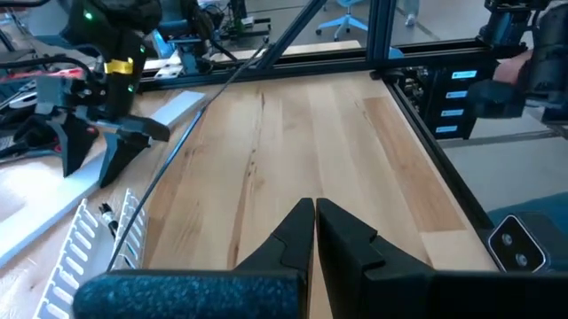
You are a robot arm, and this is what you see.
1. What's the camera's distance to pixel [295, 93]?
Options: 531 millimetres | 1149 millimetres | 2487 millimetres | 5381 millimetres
531 millimetres
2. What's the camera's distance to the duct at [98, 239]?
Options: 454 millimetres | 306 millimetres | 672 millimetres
306 millimetres
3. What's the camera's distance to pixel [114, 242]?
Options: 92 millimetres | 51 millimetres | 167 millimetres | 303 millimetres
303 millimetres
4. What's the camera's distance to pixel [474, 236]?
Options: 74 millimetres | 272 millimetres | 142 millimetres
272 millimetres
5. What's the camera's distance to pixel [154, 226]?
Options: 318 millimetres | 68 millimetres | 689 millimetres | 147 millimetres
318 millimetres
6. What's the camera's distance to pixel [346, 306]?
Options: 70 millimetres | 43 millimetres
70 millimetres
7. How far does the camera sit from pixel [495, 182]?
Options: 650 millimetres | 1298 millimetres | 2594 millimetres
1298 millimetres
